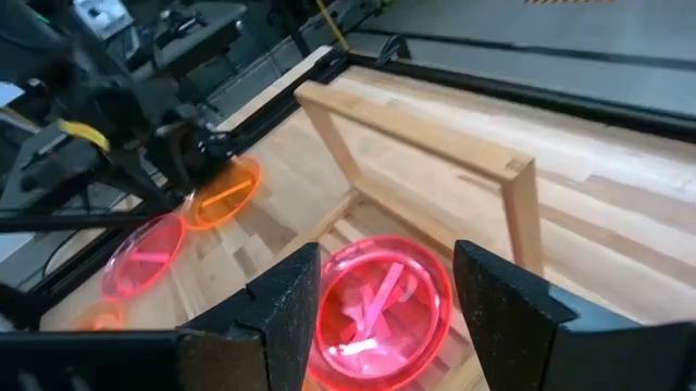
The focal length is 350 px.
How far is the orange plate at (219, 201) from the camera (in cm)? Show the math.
Actual span ~ 16.2 cm
Opposite edges: (188, 228), (258, 163)
Span in pixels = sqrt((258 - 188)**2 + (228 - 163)**2) = 96 px
Depth = focal length * actual span / span in pixels = 350 * 16.2 / 96 = 59.1 cm
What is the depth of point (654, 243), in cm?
29.3
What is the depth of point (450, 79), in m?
0.55
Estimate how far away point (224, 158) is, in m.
0.67
